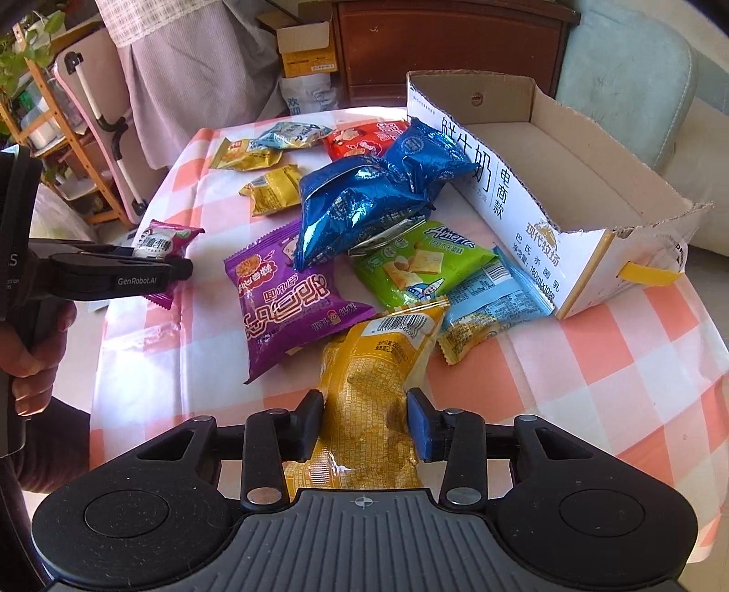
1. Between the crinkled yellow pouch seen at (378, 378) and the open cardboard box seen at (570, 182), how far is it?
Roughly 32.9 centimetres.
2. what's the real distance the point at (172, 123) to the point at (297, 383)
Just about 71.4 centimetres.
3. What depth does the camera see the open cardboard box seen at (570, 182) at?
I'd estimate 30.4 centimetres.
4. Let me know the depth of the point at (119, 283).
It's roughly 15.0 centimetres from the lens.
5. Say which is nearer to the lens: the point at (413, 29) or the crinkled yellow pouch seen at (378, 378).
Closer: the crinkled yellow pouch seen at (378, 378)
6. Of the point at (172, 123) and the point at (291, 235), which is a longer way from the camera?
The farther one is the point at (172, 123).
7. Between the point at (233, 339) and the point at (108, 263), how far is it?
11.6 centimetres or so.
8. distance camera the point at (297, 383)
22.2 centimetres, roughly.
